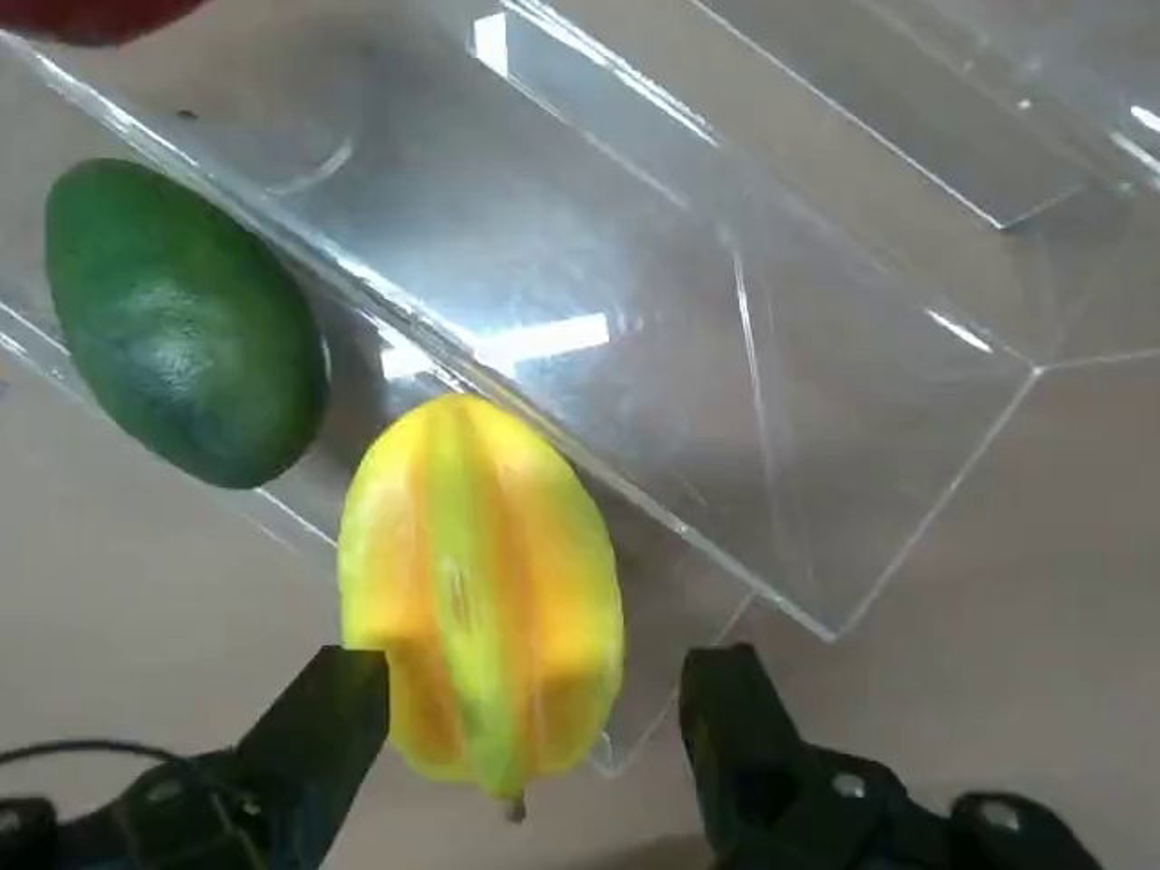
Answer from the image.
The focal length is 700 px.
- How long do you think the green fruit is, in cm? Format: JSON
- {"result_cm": 9.0}
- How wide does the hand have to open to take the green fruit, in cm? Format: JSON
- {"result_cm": 5.5}
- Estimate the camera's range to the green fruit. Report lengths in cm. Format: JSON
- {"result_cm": 16.2}
